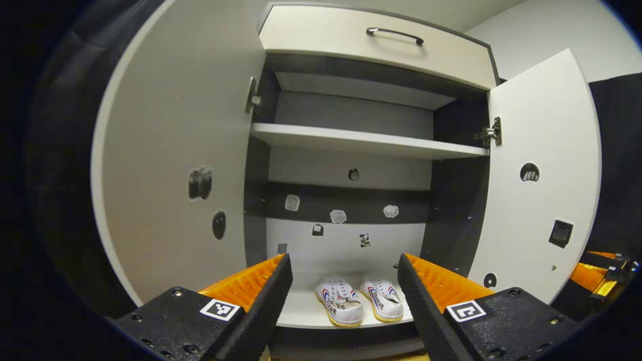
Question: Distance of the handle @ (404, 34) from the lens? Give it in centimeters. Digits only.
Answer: 30.5

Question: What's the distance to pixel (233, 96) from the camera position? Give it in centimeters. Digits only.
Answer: 24.7

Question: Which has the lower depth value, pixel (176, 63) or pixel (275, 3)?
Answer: pixel (176, 63)

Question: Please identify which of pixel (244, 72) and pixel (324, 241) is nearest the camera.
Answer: pixel (244, 72)

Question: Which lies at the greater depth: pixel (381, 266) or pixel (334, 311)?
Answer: pixel (381, 266)

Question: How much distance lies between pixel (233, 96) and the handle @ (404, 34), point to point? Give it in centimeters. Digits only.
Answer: 34.2

